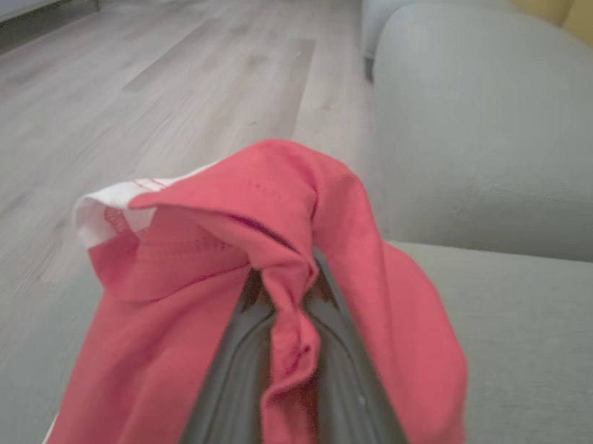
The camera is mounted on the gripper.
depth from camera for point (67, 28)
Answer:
2018 mm
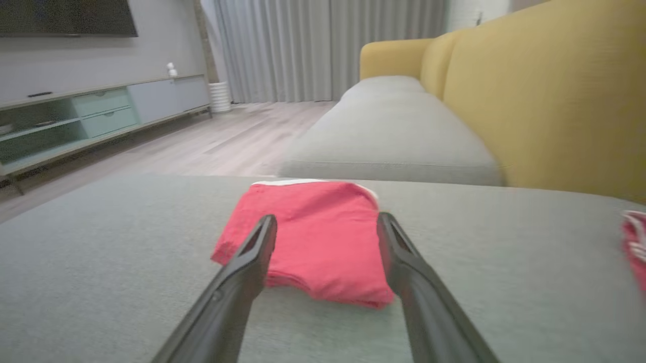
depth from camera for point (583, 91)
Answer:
396 mm
